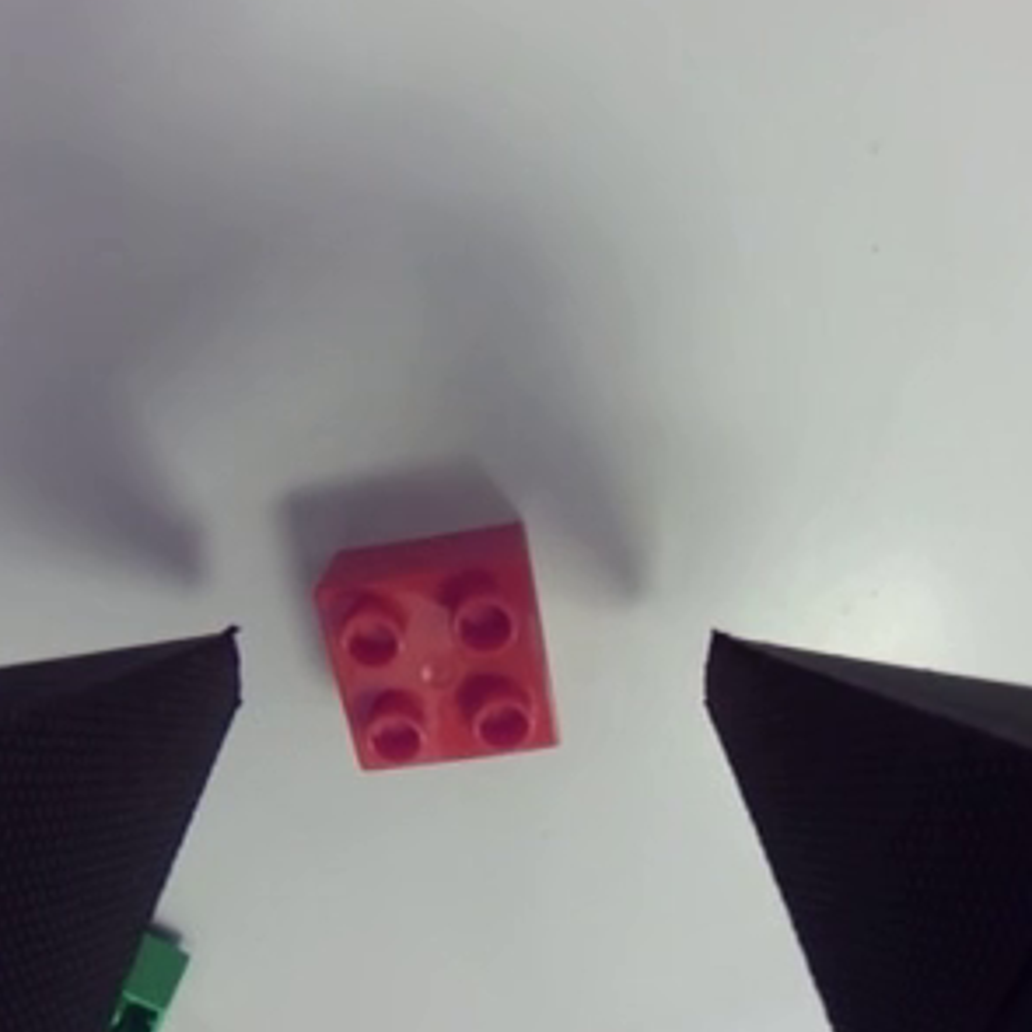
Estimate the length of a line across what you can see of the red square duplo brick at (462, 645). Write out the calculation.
Actual size: about 3.0 cm
Opposite edges: (332, 666), (540, 634)
Apparent size = sqrt((540 - 332)^2 + (666 - 634)^2) = 210 px
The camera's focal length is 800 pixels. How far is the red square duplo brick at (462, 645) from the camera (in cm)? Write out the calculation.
Depth = focal length * actual size / apparent size = 800 * 3.0 / 210 = 11.4 cm
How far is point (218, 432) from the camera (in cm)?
12.6
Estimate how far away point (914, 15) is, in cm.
11.2
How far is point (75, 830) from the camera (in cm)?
6.3
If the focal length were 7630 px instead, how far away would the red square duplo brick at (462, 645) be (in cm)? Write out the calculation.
Depth = focal length * actual size / apparent size = 7630 * 3.0 / 210 = 109.0 cm
